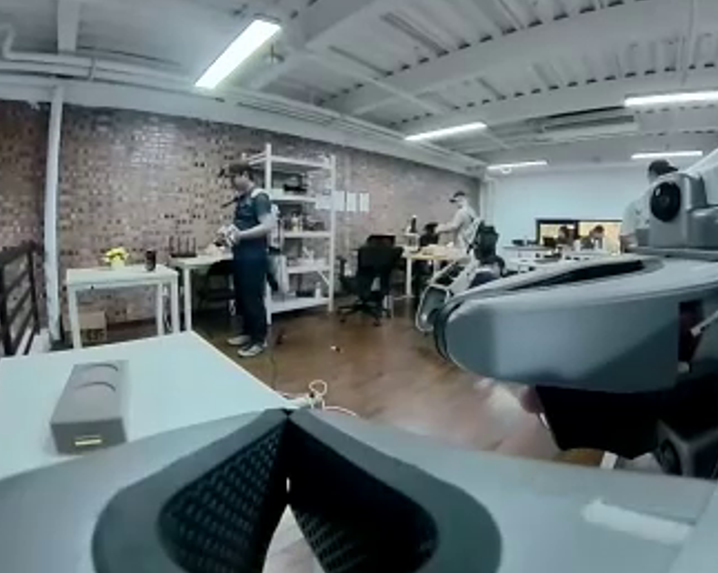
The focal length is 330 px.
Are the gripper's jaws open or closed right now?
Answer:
They look closed, with the tips touching
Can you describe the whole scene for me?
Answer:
This is a workshop-like room with a brick wall, a wooden floor and a white ceiling with long lights. Several people are at tables in the background, near white shelves and a black office chair. In the foreground are the gripper's jaws, a pale table with a grey block-like object on it, and a large grey piece of machinery on the right.
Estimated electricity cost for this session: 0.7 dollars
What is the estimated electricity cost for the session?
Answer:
0.7 dollars
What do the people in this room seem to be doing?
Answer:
Working at tables, possibly handling equipment
I'd like to know which is nearer the camera: the box at (90, 409) or point (501, 212).
Answer:
The box at (90, 409).
What distance separates point (470, 169) from the camera?
Answer:
About 6.16 m.
Estimate how far the box at (90, 409) lies from point (294, 27) in the physical scene.
Answer:
About 3.10 m.
From the camera's point of view, is point (547, 169) more than 10 m away?
Answer:
No.
